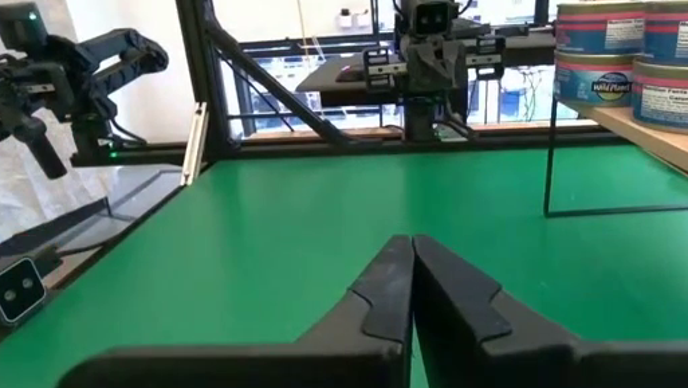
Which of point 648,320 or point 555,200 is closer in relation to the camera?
point 648,320

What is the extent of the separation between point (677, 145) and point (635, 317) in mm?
157

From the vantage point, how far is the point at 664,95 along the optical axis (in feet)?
0.93

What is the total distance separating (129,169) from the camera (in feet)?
2.78

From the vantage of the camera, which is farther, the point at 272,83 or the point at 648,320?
the point at 272,83

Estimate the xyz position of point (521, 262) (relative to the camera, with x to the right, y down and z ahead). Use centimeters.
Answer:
(18.0, 6.9, 43.1)

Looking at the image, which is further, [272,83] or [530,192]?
[272,83]

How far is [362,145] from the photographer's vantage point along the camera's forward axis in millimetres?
786

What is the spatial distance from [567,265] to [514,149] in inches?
14.24

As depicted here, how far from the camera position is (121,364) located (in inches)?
1.45

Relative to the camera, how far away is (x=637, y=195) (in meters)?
0.54

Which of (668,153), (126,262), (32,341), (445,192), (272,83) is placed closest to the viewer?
(668,153)

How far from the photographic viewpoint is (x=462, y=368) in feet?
0.21

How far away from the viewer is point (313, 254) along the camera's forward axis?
48.7cm

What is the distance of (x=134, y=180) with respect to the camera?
78.2 centimetres

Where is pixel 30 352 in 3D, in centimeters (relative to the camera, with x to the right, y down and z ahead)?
(-26.4, 13.3, 38.8)

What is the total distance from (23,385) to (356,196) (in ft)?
1.32

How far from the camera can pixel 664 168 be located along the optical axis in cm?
60.8

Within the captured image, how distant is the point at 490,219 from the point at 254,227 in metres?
0.29

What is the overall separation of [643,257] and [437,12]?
36.5 cm

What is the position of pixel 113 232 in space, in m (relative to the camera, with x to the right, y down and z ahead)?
(-0.300, 0.050, 0.588)

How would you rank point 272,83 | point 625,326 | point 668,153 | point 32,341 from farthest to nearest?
point 272,83, point 32,341, point 625,326, point 668,153
